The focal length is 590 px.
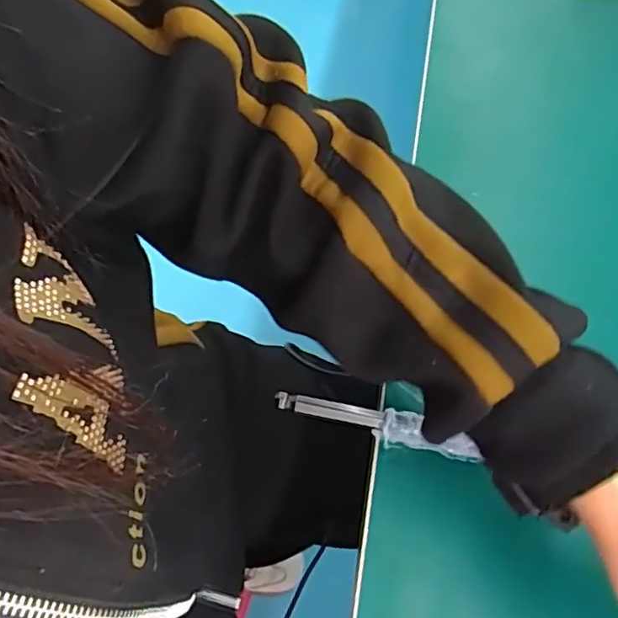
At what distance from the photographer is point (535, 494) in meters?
0.252

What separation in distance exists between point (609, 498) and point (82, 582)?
18.9cm

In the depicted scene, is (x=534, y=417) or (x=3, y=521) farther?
(x=534, y=417)

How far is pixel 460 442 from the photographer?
0.349 metres

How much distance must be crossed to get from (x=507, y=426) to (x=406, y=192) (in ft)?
0.349

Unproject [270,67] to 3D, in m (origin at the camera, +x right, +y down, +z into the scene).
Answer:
(-0.017, -0.111, 0.263)

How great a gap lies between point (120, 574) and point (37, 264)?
0.109 m

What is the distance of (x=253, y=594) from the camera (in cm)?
82.5

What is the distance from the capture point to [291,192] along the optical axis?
0.848ft

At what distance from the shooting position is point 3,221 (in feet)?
0.643

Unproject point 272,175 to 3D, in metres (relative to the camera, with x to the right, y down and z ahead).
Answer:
(-0.016, -0.059, 0.254)

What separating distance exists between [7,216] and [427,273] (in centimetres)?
16.1

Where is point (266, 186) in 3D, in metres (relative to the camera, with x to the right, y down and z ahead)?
(-0.019, -0.055, 0.258)

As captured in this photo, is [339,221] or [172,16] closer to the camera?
[172,16]

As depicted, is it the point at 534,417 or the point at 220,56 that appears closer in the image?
the point at 220,56

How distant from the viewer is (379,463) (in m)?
0.353

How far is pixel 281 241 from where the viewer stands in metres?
0.269

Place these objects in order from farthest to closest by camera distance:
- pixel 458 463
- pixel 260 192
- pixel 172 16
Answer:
pixel 458 463 > pixel 260 192 > pixel 172 16

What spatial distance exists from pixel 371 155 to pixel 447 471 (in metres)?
0.197

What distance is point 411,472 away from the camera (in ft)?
1.153

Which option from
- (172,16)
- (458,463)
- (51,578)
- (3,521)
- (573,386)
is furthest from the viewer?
(458,463)

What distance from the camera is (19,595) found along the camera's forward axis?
0.600ft

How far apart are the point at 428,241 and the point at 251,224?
0.273 ft
